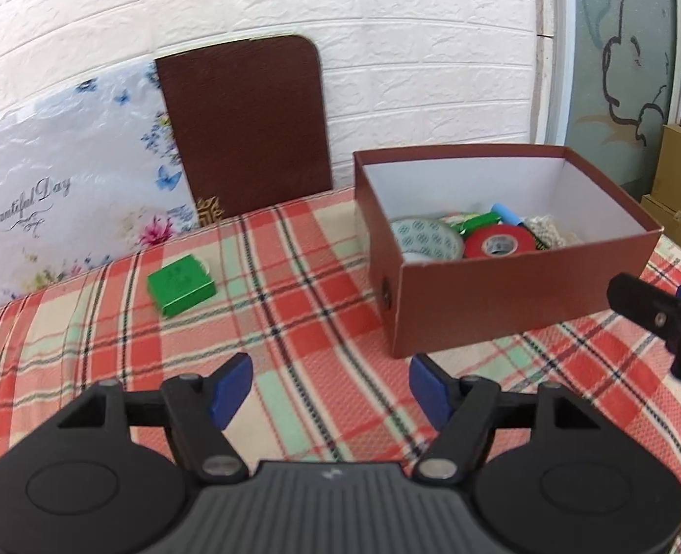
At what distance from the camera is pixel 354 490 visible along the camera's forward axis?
5.5 centimetres

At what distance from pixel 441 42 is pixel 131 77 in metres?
0.45

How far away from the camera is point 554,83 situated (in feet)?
1.87

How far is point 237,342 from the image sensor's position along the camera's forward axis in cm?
30.9

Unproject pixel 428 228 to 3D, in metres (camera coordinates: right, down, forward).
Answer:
(0.088, -0.048, 0.355)

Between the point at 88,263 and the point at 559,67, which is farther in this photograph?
the point at 559,67

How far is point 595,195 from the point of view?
0.33 m

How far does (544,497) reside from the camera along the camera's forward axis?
0.05 meters

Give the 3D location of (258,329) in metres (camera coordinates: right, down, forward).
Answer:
(-0.073, 0.047, 0.319)

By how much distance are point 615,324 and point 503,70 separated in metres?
0.49

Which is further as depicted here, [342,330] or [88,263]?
[88,263]

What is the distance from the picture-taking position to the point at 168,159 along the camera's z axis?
0.40 meters

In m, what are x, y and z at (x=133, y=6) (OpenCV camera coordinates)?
(-0.240, -0.319, 0.289)

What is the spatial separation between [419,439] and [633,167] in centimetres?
121.7

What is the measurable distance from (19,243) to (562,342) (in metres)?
0.64

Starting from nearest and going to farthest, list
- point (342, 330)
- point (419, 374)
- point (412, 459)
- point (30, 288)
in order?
point (419, 374), point (412, 459), point (342, 330), point (30, 288)

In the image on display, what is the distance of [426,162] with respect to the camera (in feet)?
1.17

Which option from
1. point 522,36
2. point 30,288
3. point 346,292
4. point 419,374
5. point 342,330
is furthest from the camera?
point 522,36

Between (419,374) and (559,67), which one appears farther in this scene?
(559,67)

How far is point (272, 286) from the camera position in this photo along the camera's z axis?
1.179ft

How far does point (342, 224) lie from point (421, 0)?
367 mm

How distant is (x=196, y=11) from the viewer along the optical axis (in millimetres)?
327

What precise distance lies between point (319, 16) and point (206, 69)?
16.5cm
